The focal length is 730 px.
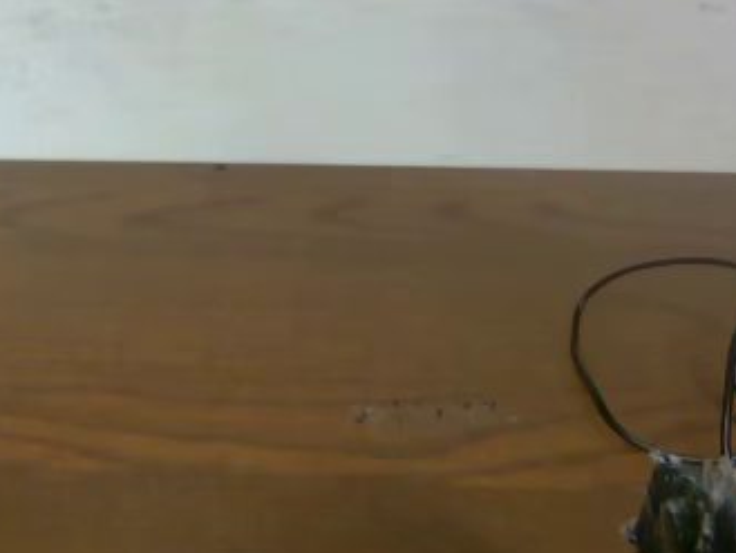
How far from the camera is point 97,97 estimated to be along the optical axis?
1.893 feet

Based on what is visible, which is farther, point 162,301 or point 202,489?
point 162,301

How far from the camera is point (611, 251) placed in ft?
1.701

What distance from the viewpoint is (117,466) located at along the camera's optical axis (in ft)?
1.036

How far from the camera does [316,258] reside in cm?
48.4

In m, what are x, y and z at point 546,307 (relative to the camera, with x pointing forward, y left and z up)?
(0.453, -0.104, -0.019)

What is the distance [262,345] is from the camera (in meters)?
0.399

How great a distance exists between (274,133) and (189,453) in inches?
13.49

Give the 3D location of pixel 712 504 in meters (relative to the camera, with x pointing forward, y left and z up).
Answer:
(0.089, -0.039, -0.026)

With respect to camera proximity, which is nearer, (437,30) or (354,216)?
(354,216)

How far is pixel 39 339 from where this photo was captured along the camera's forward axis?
388 mm

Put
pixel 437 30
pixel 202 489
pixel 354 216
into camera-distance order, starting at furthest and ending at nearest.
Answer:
pixel 437 30 → pixel 354 216 → pixel 202 489

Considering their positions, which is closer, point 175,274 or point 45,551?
point 45,551

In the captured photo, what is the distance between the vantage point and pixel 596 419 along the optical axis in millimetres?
372

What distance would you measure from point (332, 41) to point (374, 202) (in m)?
0.133

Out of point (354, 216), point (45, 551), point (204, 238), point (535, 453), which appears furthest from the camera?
point (354, 216)

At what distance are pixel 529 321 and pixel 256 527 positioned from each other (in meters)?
0.214

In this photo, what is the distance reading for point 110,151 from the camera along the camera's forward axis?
60.0cm

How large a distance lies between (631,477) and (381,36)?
0.377 metres

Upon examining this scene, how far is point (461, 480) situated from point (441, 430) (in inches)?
1.22

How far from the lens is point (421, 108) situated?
0.604m

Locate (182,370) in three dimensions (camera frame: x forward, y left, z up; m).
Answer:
(0.376, 0.099, -0.050)

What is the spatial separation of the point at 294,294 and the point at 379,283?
0.055 meters
